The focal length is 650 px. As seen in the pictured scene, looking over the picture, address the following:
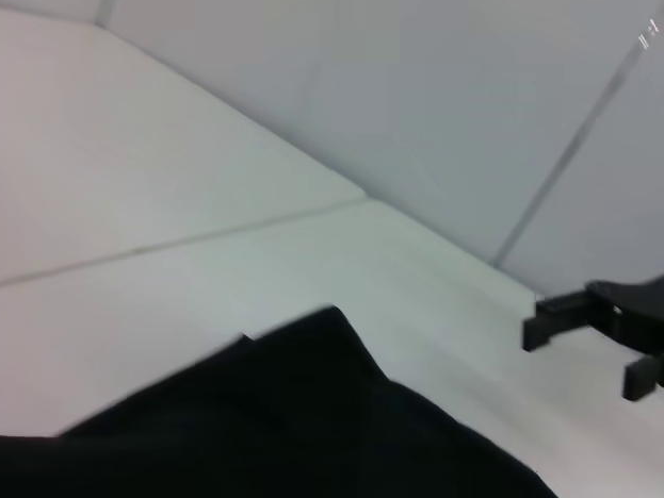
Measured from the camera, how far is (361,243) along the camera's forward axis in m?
0.747

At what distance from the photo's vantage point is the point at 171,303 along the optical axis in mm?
470

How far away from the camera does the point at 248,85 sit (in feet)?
3.286

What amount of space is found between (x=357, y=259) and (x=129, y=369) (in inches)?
13.63

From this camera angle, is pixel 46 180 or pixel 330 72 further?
pixel 330 72

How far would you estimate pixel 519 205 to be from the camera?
2.800 ft

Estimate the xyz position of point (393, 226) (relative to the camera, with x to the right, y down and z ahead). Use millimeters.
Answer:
(81, -30, 846)

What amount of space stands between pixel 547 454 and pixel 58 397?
0.365 metres

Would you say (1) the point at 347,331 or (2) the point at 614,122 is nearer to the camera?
(1) the point at 347,331

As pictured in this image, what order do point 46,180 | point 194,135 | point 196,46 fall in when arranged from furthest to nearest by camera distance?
point 196,46
point 194,135
point 46,180

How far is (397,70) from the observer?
0.890m

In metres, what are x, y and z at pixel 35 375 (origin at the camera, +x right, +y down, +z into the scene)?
(-0.162, 0.069, 0.356)

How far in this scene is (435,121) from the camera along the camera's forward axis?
0.880m

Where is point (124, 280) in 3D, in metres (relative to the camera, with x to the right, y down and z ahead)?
(-0.151, 0.023, 0.471)

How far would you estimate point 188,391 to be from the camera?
39.1cm

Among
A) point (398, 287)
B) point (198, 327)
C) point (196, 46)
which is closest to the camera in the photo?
point (198, 327)

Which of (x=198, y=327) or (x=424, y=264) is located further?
(x=424, y=264)

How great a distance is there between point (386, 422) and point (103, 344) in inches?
7.47

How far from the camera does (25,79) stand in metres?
0.727

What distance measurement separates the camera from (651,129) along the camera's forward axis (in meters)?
0.768

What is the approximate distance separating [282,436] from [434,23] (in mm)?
642

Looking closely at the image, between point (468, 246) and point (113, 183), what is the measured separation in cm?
49.1

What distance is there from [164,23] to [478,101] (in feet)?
1.722
